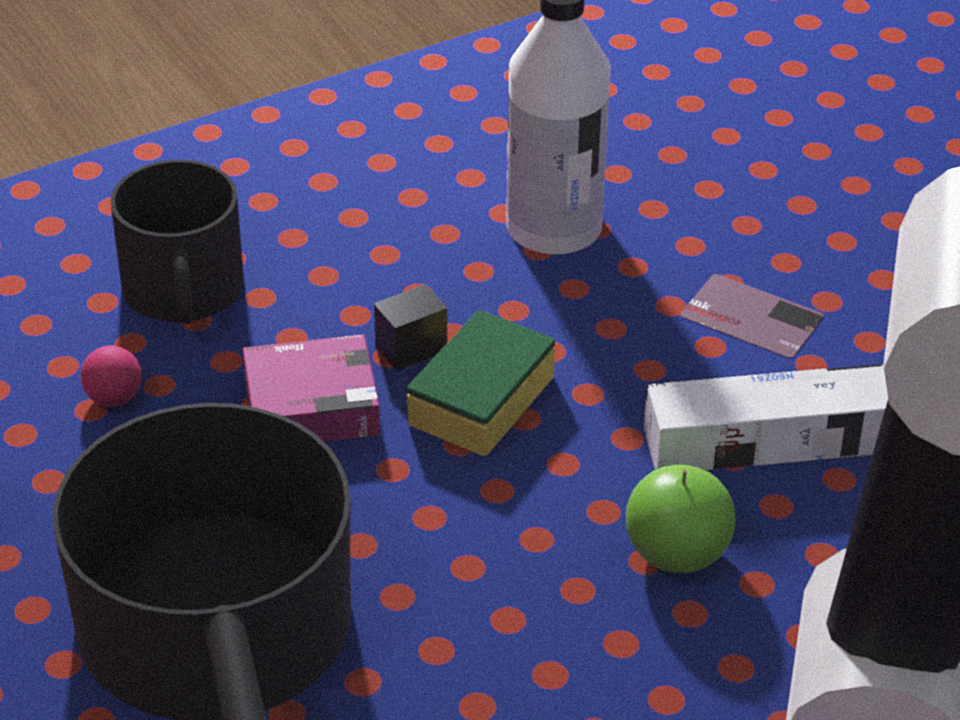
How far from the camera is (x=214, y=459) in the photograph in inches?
54.64

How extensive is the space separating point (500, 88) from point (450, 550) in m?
0.499

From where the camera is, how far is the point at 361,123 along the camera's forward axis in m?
1.739

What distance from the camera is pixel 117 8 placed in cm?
356.1

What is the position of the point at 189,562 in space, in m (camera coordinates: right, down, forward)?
(-0.178, 0.124, 1.388)

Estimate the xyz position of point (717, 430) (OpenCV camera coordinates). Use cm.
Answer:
(15.1, 4.5, 143.4)

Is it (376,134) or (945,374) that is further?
(376,134)

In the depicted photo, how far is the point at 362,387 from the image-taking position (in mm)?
1474

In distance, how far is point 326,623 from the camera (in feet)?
4.277

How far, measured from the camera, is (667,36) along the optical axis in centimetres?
183.1

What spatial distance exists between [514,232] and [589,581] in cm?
33.6

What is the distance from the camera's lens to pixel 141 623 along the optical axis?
4.094 feet

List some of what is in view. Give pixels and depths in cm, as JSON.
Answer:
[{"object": "block", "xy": [410, 326], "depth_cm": 150.9}]

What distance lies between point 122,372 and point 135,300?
103mm

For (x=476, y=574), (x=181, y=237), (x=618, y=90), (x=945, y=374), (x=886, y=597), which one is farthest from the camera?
(x=618, y=90)

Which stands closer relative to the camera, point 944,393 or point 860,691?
point 944,393

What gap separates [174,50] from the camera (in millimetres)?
3474

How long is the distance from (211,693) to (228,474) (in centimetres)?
16.3
